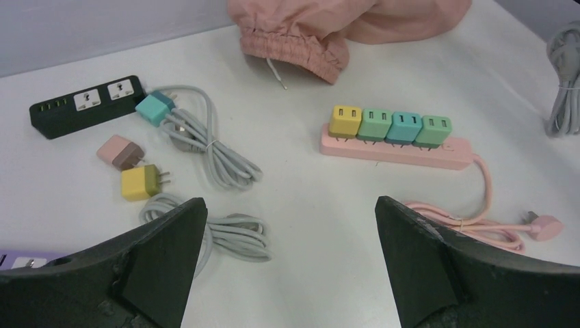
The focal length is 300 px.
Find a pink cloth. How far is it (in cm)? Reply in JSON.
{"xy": [295, 31], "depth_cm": 43.3}
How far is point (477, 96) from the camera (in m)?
0.54
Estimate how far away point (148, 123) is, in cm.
46.9
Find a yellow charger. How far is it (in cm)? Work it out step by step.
Position in the image: (347, 114)
Edges: (343, 137), (347, 106)
Size in pixels = sqrt((347 - 343)**2 + (137 - 106)**2) = 31 px
Physical size ~ 4.6 cm
Depth = focal length * physical size / size in pixels = 300 * 4.6 / 31 = 44.5 cm
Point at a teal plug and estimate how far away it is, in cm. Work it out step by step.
Position in the image: (156, 106)
Edges: (145, 118), (164, 95)
Size in pixels = sqrt((164 - 145)**2 + (118 - 95)**2) = 30 px
Physical size ~ 4.7 cm
Depth = focal length * physical size / size in pixels = 300 * 4.7 / 30 = 47.0 cm
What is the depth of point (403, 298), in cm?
11.3
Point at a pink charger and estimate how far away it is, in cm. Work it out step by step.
Position in the image: (120, 153)
Edges: (113, 166), (128, 140)
Size in pixels = sqrt((128 - 113)**2 + (166 - 140)**2) = 30 px
Physical size ~ 4.1 cm
Depth = focal length * physical size / size in pixels = 300 * 4.1 / 30 = 41.0 cm
